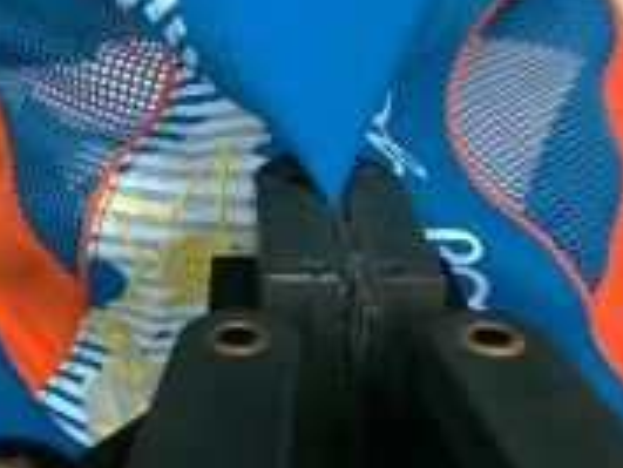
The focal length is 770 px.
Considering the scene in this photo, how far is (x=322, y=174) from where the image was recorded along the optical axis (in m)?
0.103

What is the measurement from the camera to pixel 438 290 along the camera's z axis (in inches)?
3.25

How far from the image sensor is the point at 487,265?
133mm

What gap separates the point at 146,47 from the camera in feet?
0.398

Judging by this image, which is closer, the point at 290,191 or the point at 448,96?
the point at 290,191

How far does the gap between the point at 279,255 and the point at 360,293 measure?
0.010 meters

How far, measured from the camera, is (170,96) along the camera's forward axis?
0.123 metres

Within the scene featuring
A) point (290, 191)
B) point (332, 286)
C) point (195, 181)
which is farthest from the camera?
point (195, 181)

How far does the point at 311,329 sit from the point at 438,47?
71mm

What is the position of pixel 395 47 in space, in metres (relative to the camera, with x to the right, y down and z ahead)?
(0.012, -0.027, 0.111)

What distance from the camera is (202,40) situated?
0.353 feet

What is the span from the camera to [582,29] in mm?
150

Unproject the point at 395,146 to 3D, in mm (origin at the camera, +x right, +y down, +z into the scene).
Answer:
(14, -15, 133)

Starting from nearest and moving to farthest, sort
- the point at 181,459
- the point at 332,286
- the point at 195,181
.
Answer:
the point at 181,459 → the point at 332,286 → the point at 195,181

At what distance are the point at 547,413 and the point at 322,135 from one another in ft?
0.173

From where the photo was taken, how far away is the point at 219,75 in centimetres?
10.9

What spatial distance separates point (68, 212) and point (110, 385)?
0.107 ft

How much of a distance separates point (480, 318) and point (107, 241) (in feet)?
0.250

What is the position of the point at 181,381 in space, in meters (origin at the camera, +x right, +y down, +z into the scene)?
(-0.011, 0.013, 0.066)

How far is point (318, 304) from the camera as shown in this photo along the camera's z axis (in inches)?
3.26

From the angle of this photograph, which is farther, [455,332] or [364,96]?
[364,96]

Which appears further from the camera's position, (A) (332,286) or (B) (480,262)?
(B) (480,262)

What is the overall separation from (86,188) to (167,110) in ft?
0.073
